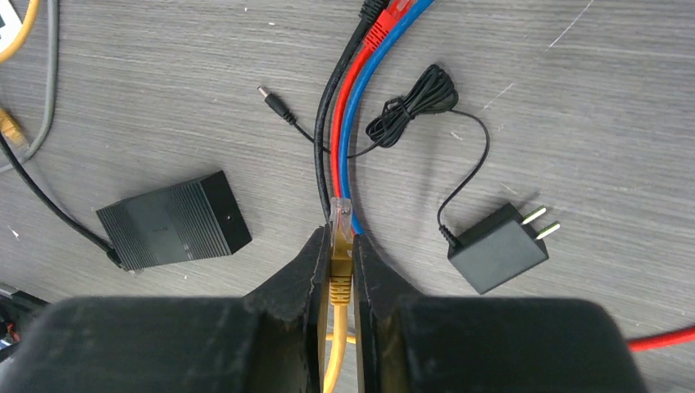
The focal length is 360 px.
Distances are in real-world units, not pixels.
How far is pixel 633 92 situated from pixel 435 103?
0.10m

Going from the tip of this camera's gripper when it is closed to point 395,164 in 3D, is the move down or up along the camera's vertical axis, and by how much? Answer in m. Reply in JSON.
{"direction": "up", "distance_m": 0.039}

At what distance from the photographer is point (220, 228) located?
0.930ft

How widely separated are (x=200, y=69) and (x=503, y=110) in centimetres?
21.9

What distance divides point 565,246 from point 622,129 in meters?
0.08

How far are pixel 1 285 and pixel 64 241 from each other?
202mm

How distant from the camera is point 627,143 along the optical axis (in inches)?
7.64

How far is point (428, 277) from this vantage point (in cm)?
26.6

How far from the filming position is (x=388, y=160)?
244 mm

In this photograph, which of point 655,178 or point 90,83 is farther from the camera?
point 90,83

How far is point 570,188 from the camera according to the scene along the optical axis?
0.694 ft

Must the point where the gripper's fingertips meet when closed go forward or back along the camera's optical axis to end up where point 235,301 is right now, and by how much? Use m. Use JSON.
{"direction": "back", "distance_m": 0.115}

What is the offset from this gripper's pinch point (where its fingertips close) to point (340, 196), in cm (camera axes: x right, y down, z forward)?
(-0.3, -1.8, 10.8)

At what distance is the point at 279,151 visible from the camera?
27.2 cm

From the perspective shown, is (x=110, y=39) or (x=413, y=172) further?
(x=110, y=39)

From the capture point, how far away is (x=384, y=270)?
9.8 cm

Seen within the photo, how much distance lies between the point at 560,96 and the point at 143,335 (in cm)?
22.6

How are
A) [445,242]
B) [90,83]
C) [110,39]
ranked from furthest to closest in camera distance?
1. [90,83]
2. [110,39]
3. [445,242]

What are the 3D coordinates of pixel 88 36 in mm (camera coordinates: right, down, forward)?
(-220, -136, 294)

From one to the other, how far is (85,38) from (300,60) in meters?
0.20

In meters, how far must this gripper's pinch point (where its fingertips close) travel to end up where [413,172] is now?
0.11

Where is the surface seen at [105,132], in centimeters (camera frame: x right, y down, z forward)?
(-22.8, -6.1, 32.7)

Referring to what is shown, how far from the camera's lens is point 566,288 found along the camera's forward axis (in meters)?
0.23

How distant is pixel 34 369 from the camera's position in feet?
0.10

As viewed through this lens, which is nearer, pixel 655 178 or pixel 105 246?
pixel 655 178

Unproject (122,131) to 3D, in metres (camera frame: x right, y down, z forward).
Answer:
(-0.206, -0.060, 0.319)

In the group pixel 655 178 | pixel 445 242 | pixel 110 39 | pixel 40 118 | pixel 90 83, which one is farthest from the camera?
pixel 40 118
